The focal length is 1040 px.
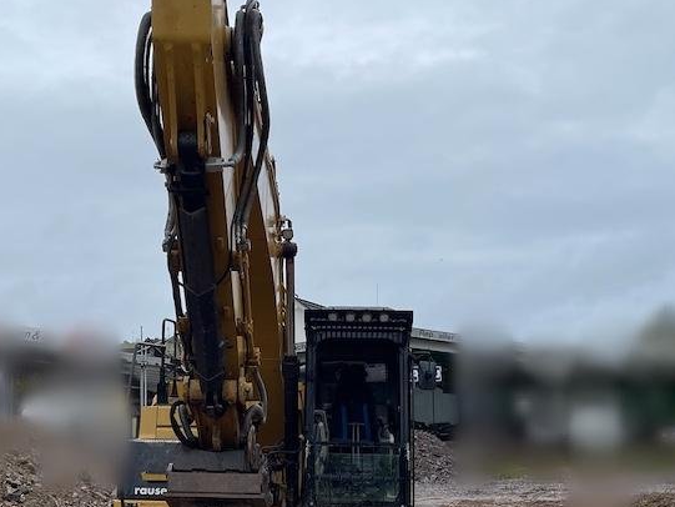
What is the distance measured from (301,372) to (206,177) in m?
4.18

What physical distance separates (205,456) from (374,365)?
400 centimetres

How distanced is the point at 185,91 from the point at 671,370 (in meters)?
13.1

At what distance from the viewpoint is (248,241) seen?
7.30m

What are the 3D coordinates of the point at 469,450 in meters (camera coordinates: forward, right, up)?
(19.68, 2.51, -3.74)

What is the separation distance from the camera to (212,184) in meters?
6.07

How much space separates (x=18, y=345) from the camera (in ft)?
47.5

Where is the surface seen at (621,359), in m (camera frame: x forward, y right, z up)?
(17.68, 4.77, -1.79)

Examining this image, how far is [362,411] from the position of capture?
1048cm

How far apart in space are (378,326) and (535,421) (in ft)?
28.6

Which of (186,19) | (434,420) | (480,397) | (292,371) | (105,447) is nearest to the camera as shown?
(186,19)

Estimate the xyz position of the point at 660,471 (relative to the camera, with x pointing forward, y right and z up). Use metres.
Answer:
(15.95, 4.92, -3.33)

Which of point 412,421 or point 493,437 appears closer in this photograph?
point 412,421

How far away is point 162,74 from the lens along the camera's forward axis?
18.7 ft

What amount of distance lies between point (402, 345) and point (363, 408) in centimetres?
82

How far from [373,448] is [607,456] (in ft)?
25.6

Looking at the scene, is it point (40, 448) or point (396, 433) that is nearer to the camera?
point (396, 433)

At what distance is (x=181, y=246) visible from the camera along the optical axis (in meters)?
6.19

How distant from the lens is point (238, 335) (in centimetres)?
655

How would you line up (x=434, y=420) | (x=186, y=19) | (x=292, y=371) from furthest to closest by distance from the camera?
(x=434, y=420) > (x=292, y=371) > (x=186, y=19)

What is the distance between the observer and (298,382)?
9549mm

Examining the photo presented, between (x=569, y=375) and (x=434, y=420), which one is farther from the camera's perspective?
(x=434, y=420)

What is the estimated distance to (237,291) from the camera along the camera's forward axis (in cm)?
663
